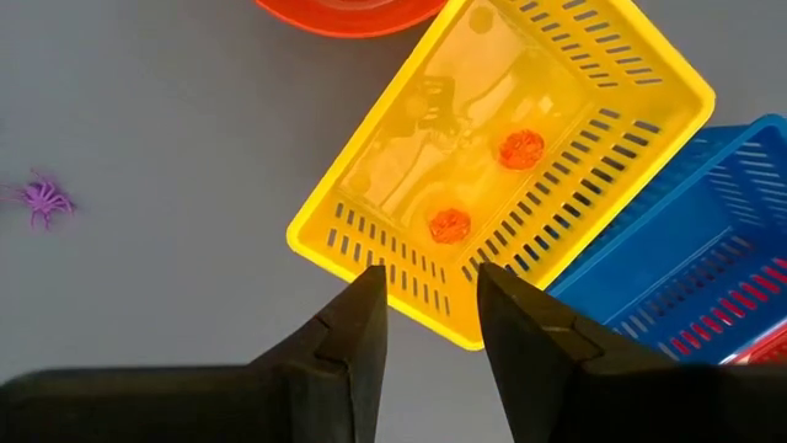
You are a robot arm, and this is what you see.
the tiny purple spider separation from fingertips: 21.5 cm.
distance, fingertips to the yellow slatted basket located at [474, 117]: 12.6 cm.
